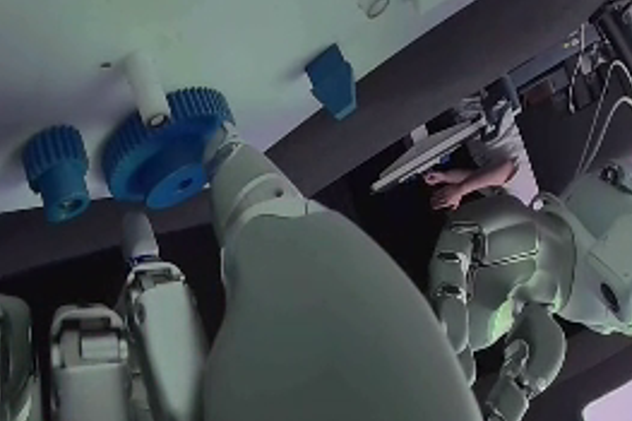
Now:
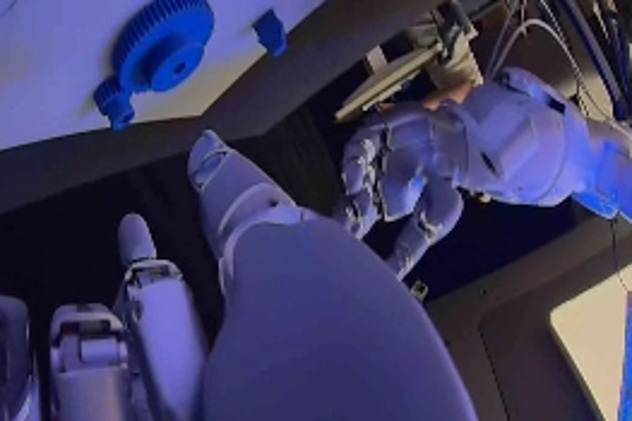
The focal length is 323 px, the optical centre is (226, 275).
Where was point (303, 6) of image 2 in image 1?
[384, 45]
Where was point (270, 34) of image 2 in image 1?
[330, 84]
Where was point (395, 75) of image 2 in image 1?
[436, 149]
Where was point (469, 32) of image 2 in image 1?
[516, 107]
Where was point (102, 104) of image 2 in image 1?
[32, 176]
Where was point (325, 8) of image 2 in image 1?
[402, 58]
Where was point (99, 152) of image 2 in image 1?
[76, 225]
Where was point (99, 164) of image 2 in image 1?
[81, 237]
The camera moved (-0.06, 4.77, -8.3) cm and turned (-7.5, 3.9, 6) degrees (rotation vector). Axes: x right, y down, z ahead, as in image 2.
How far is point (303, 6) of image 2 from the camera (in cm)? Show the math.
Match in image 1: (384, 45)
Lens distortion: too large to triangulate
Depth ≈ 22.2 cm
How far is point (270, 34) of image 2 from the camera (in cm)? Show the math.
Match in image 1: (330, 84)
Lens distortion: too large to triangulate
Depth ≈ 20.6 cm
